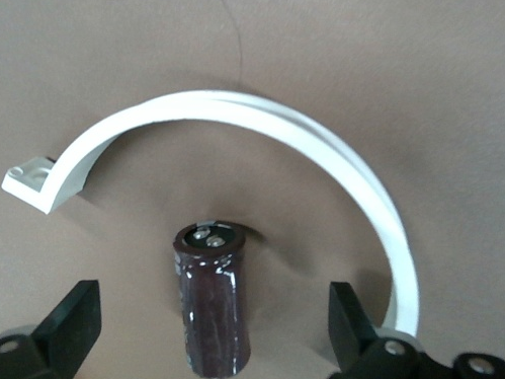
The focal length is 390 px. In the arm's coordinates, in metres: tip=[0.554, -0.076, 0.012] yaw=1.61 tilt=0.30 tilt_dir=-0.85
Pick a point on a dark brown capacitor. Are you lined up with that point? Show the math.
Dark brown capacitor: pixel (213, 303)
Spot straight below the gripper: (214, 303)
Offset right in the picture ~ 0.001 m
Offset up in the picture ~ 0.004 m
Picture right, in the arm's axes = (cos(yaw), sin(yaw)) = (cos(1.61), sin(1.61)) = (-0.039, 0.999)
Picture up, in the arm's axes = (-sin(yaw), cos(yaw)) = (-0.999, -0.039)
Move = offset right * picture right + offset up * picture up = 0.001 * (-0.039, 0.999) + 0.004 * (-0.999, -0.039) = (-0.004, 0.001) m
New position = tip + move = (0.554, -0.076) + (-0.004, 0.001) = (0.550, -0.075) m
Distance to move = sqrt((-0.004)**2 + 0.001**2) = 0.004 m
Lined up (within 0.02 m)? 0.004 < 0.02, so yes
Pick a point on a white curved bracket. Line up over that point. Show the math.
White curved bracket: pixel (248, 115)
Spot straight below the gripper: (214, 303)
Offset right in the picture ~ 0.017 m
Offset up in the picture ~ 0.081 m
Picture right, in the arm's axes = (cos(yaw), sin(yaw)) = (cos(1.61), sin(1.61)) = (-0.039, 0.999)
Picture up, in the arm's axes = (-sin(yaw), cos(yaw)) = (-0.999, -0.039)
Move = offset right * picture right + offset up * picture up = 0.017 * (-0.039, 0.999) + 0.081 * (-0.999, -0.039) = (-0.082, 0.014) m
New position = tip + move = (0.554, -0.076) + (-0.082, 0.014) = (0.472, -0.062) m
Distance to move = sqrt((-0.082)**2 + 0.014**2) = 0.083 m
Lined up before moving (within 0.02 m)? 0.083 >= 0.02, so no
